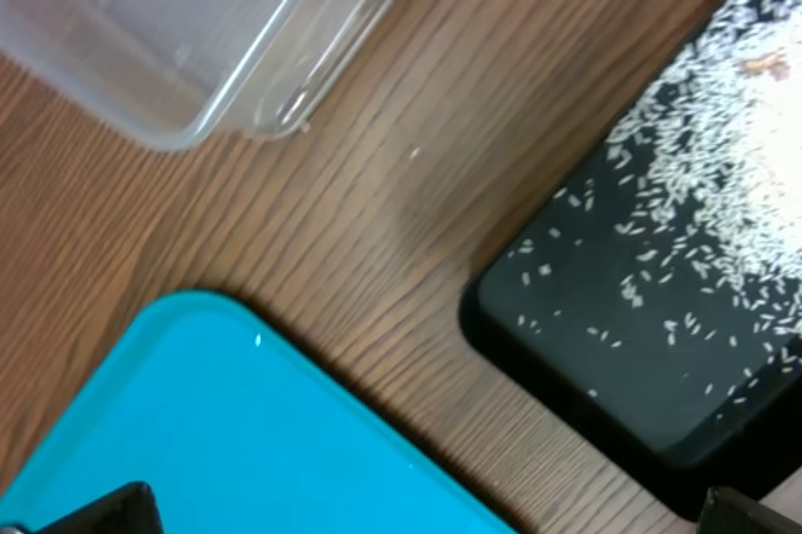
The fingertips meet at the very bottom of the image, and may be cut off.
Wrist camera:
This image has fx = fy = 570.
In the camera picture, the jaws need to travel toward the teal tray at pixel (323, 529) by going down.
Distance from the claw tips to the black tray at pixel (736, 448) is estimated at 0.284 metres.
The fingertips would come level with the teal tray at pixel (323, 529) after a forward move of 0.194 metres.
To be in line with the teal tray at pixel (323, 529), the fingertips should slide 0.066 metres left.
